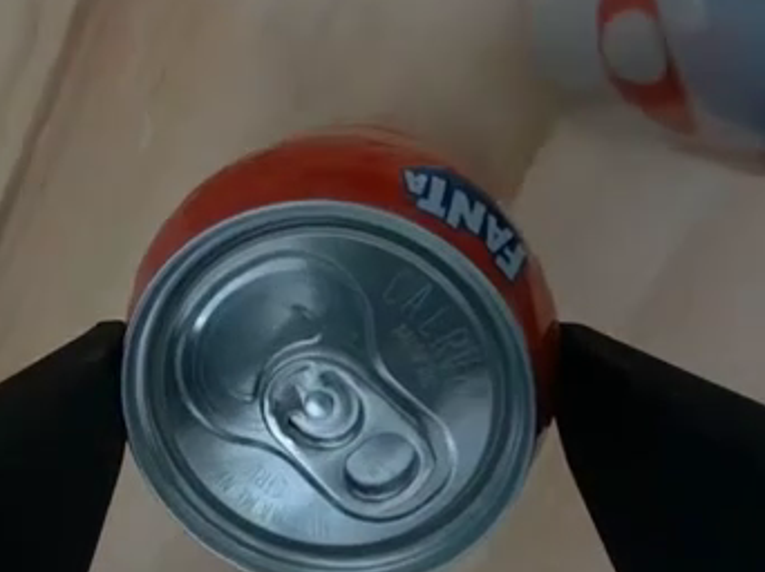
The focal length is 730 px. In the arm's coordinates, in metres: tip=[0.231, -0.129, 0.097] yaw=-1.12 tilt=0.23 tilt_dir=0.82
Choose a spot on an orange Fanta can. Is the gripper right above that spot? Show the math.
Orange Fanta can: at (329, 387)
Going straight down, the gripper lands at: (344, 360)
Gap right in the picture ≈ -0.001 m
Gap up in the picture ≈ 0.002 m
Picture right, in the arm's axes = (cos(yaw), sin(yaw)) = (cos(-1.12), sin(-1.12)) = (0.436, -0.900)
Picture up, in the arm's axes = (-sin(yaw), cos(yaw)) = (0.900, 0.436)
Move = gap right × picture right + gap up × picture up = -0.001 × (0.436, -0.900) + 0.002 × (0.900, 0.436) = (0.001, 0.002) m
New position = tip + move = (0.231, -0.129) + (0.001, 0.002) = (0.232, -0.127) m
Distance to move = √(0.001² + 0.002²) = 0.002 m
Lined up (within 0.02 m)? 0.002 < 0.02, so yes
